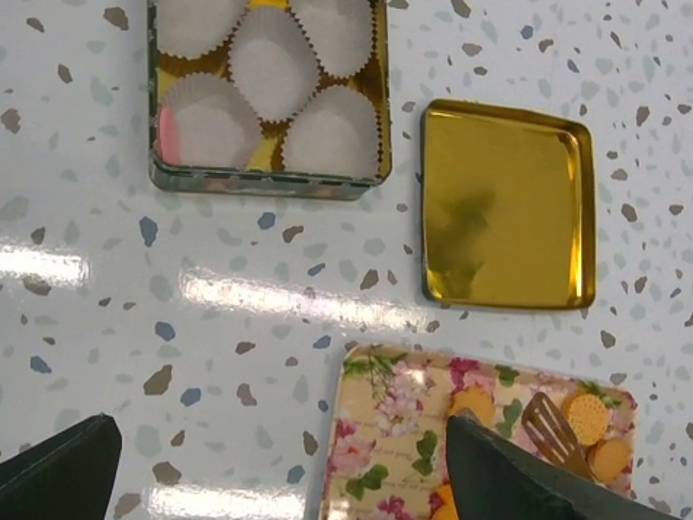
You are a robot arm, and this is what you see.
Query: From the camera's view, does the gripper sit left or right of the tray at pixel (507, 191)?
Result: left
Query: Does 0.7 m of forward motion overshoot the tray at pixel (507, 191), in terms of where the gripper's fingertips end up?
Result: yes
